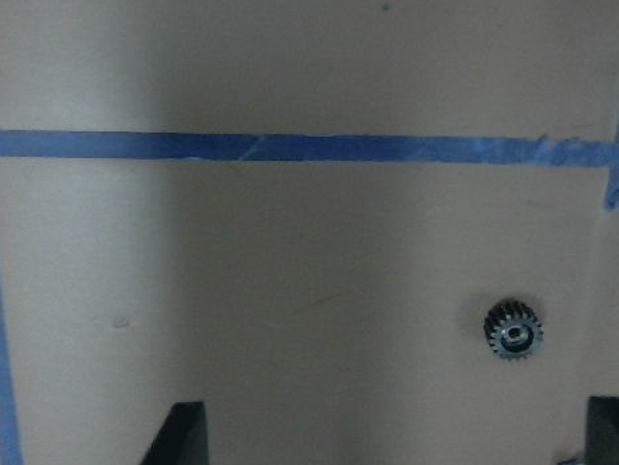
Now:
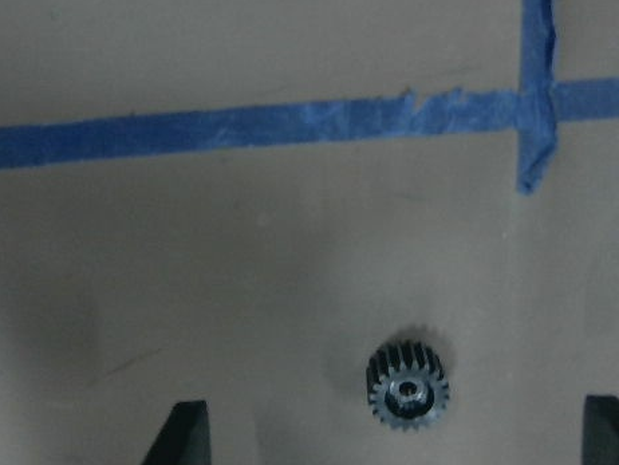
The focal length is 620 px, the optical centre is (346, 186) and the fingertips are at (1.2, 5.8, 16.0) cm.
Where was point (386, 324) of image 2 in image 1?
[503, 288]
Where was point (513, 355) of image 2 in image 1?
[585, 318]
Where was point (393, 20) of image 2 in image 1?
[540, 90]
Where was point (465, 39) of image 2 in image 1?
[584, 107]
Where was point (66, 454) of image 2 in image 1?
[268, 360]
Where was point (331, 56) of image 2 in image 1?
[497, 109]
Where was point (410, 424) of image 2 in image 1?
[514, 356]
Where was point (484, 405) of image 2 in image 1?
[561, 351]
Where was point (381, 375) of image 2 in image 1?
[501, 320]
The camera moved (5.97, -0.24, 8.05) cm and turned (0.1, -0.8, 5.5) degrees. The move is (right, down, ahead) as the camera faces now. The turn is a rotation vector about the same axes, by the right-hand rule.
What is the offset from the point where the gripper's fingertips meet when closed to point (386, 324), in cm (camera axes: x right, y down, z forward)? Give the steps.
Same point in image 1: (503, 288)
Lens distortion: small
Without the rotation = (503, 288) rotated by (-0.1, 0.8, -5.5) degrees = (521, 273)
Parallax in x = 521 − 386 = 135 px
Pixels from centre = 521 − 346 = 175 px
Depth = (focal length × move right − pixels from centre × move ahead) ÷ parallax = (620 × 5.97 − 175 × 8.05) ÷ 135 = (3701.4 − 1408.75) ÷ 135 = 2292.65 ÷ 135 = 17.0 cm
Right of the camera = (x − centre x) × depth ÷ focal length = (386 − 346) × 17.0 ÷ 620 = 1.1 cm
Down from the camera = (y − centre y) × depth ÷ focal length = (324 − 186) × 17.0 ÷ 620 = 3.8 cm
From the fingertips = (right, down, depth) − fingertips = (1.1, 3.8, 17.0) − (1.2, 5.8, 16.0) = (-0.1, -2.0, 1.0) cm
If I closed now, would that point be between the fingertips? no
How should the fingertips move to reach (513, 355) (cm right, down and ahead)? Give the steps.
Same point in image 1: (585, 318)
Lens distortion: small
Without the rotation = (585, 318) rotated by (-0.1, 0.8, -5.5) degrees = (607, 296)
Parallax in x = 607 − 513 = 94 px
Pixels from centre = 607 − 346 = 261 px
Depth = (focal length × move right − pixels from centre × move ahead) ÷ parallax = (620 × 5.97 − 261 × 8.05) ÷ 94 = (3701.4 − 2101.05) ÷ 94 = 1600.35 ÷ 94 = 17.0 cm
Right of the camera = (x − centre x) × depth ÷ focal length = (513 − 346) × 17.0 ÷ 620 = 4.6 cm
Down from the camera = (y − centre y) × depth ÷ focal length = (355 − 186) × 17.0 ÷ 620 = 4.6 cm
From the fingertips = (right, down, depth) − fingertips = (4.6, 4.6, 17.0) − (1.2, 5.8, 16.0) = (3.4, -1.2, 1.0) cm
If I closed now, would that point be between the fingertips? maybe
